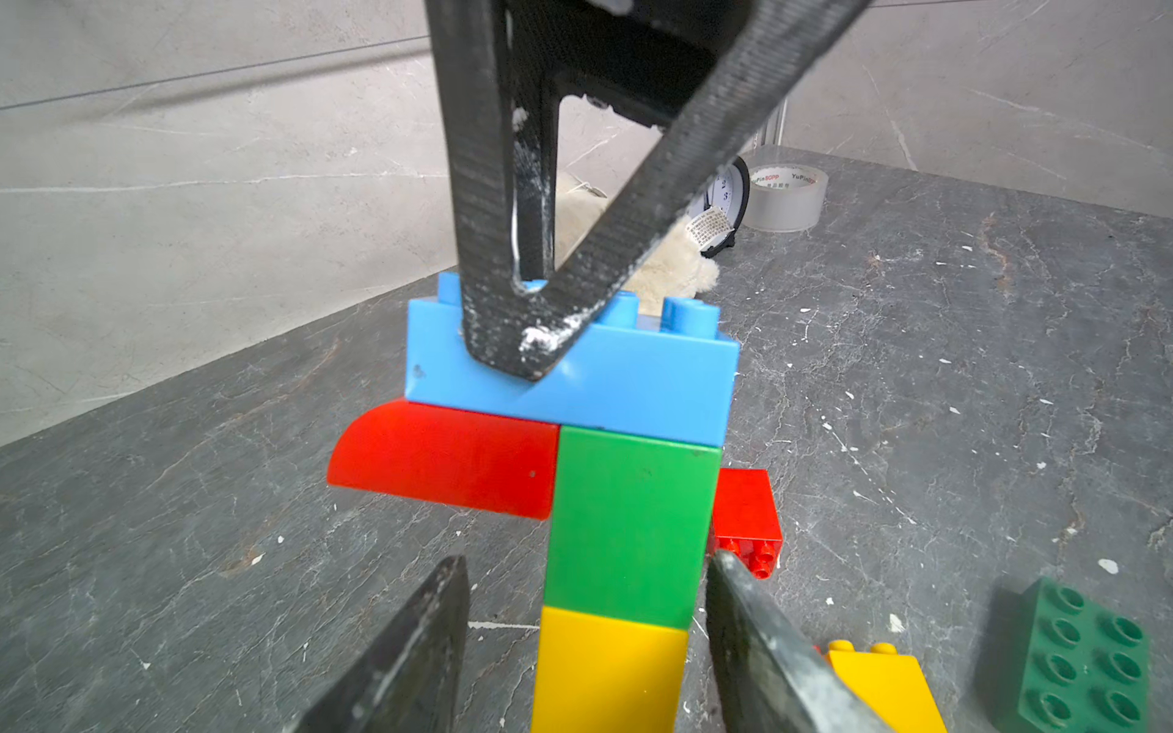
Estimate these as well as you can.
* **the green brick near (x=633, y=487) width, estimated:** 31 mm
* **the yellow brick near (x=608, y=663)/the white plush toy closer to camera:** The yellow brick
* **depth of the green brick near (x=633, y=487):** 81 mm
